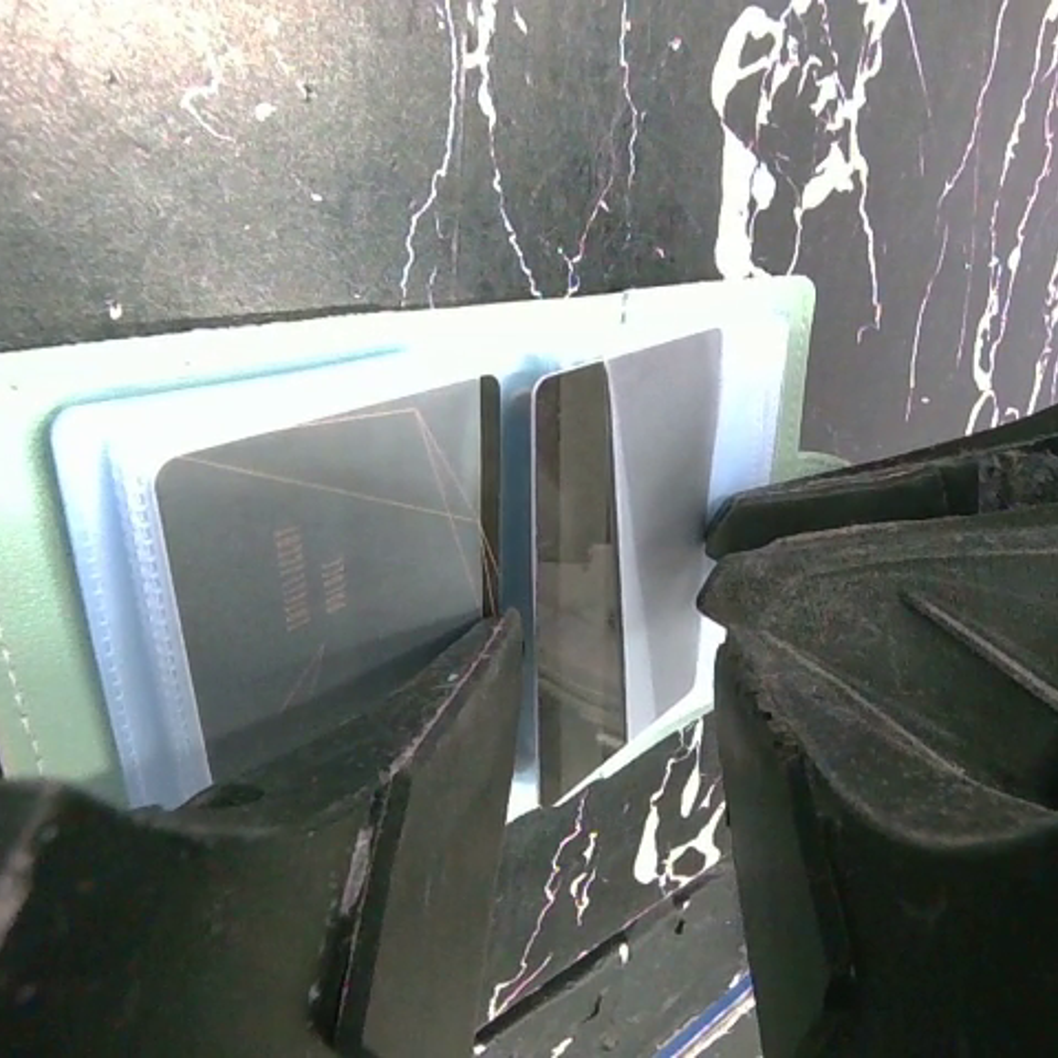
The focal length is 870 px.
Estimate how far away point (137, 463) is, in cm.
9.5
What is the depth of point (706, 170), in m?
0.158
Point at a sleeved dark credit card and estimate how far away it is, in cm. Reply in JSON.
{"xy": [327, 541], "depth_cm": 11.5}
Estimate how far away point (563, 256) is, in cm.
14.1
